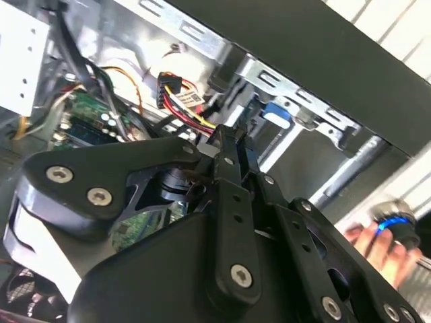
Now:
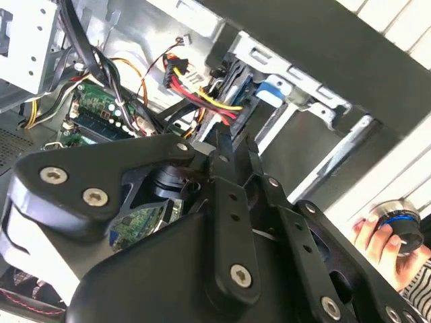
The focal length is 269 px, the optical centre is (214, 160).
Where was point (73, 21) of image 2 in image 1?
[66, 37]
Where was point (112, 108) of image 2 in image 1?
[106, 118]
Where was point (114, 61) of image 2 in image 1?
[106, 70]
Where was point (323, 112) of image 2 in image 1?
[331, 131]
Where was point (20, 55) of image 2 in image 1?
[10, 77]
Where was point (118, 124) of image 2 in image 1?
[112, 134]
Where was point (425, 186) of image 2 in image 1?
[420, 188]
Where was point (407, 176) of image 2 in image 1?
[402, 179]
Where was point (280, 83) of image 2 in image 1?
[288, 104]
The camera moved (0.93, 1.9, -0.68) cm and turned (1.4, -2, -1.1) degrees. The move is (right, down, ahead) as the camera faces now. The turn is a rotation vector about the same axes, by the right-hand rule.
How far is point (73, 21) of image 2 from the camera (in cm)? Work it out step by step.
Match in image 1: (66, 37)
Lens distortion: small
With the camera's turn undone = (66, 37) rotated by (-1.4, 2, 1.1) degrees = (82, 44)
Parallax in y = 44 - 21 = 23 px
Pixels from centre = 44 - 160 = -116 px
Depth = (focal length * move down - pixels from centre * move ahead) / parallax = (269 * 1.9 - (-116) * (-0.68)) / 23 = (511.1 - 78.88) / 23 = 432.22 / 23 = 18.8 cm
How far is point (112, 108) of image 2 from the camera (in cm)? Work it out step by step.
Match in image 1: (106, 118)
Lens distortion: small
With the camera's turn undone = (106, 118) rotated by (-1.4, 2, 1.1) degrees = (118, 123)
Parallax in y = 123 - 108 = 15 px
Pixels from centre = 123 - 160 = -37 px
Depth = (focal length * move down - pixels from centre * move ahead) / parallax = (269 * 1.9 - (-37) * (-0.68)) / 15 = (511.1 - 25.16) / 15 = 485.94 / 15 = 32.4 cm
